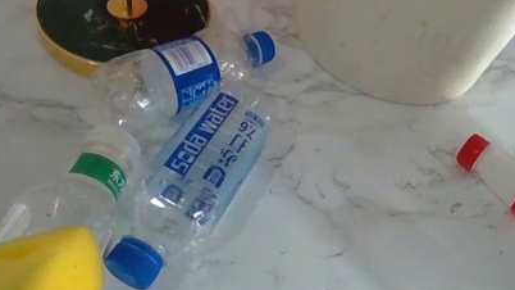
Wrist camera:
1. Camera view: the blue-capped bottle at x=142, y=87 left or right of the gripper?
left
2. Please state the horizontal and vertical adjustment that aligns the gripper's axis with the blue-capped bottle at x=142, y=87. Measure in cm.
13.2 cm left; 10.5 cm down
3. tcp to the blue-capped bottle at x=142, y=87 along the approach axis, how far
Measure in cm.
26.1 cm
